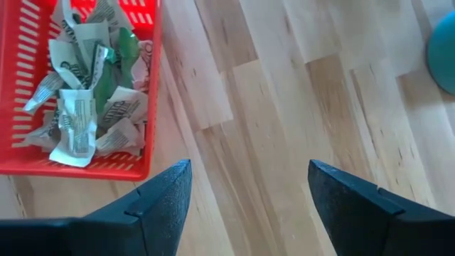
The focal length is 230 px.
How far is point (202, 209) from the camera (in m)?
0.234
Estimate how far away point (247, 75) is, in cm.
23.8
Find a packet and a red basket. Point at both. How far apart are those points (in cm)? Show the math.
Packet: at (73, 153), depth ≈ 18.3 cm
Red basket: at (27, 27), depth ≈ 18.5 cm
Difference across the image ≈ 10.8 cm
Depth difference = 18.5 - 18.3 = 0.2 cm
Straight-line distance = √(difference across the image² + depth difference²) = √(10.8² + 0.2²) = 10.8 cm
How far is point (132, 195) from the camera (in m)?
0.071
